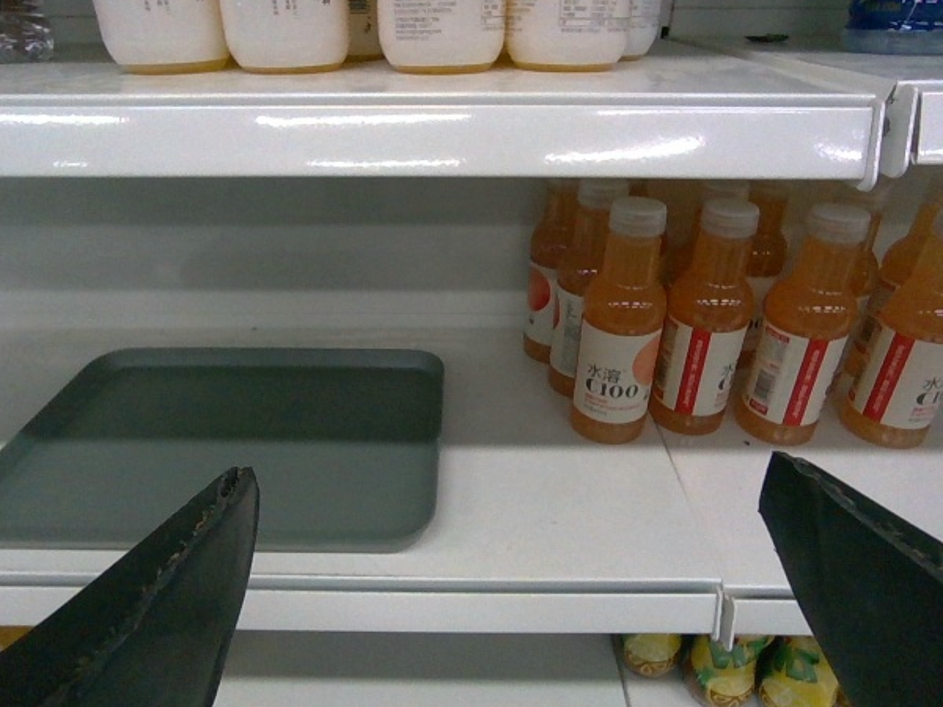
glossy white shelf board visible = true
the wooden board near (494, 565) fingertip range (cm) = no wooden board in view
